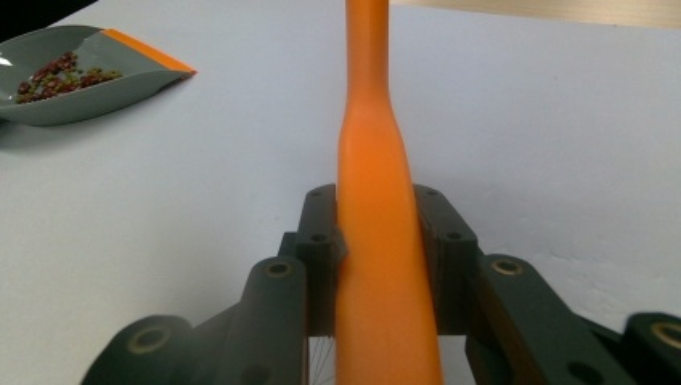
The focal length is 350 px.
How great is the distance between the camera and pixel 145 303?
0.163 meters

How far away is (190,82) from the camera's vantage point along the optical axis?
0.290 meters

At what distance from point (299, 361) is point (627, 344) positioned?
54 millimetres

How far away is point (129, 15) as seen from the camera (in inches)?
16.36

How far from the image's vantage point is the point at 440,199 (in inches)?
3.89

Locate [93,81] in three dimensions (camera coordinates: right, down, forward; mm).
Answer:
(-215, -99, 303)

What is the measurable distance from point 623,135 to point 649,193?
0.136 feet

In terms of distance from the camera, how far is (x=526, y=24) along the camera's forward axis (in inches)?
10.95

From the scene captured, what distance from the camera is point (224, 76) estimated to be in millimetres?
290

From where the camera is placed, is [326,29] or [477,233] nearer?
[477,233]

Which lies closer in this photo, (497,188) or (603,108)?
(497,188)

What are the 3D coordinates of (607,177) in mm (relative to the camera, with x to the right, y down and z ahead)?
(135, -8, 174)

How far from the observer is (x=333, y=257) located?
0.081 meters

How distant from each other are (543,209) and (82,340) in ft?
0.728

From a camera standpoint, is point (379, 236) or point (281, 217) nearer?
point (379, 236)

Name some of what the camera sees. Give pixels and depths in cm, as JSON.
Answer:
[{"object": "brush handle", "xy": [381, 265], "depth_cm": 8.3}]

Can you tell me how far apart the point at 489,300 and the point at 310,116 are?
7.60 inches

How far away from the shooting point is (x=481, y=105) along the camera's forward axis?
222 mm
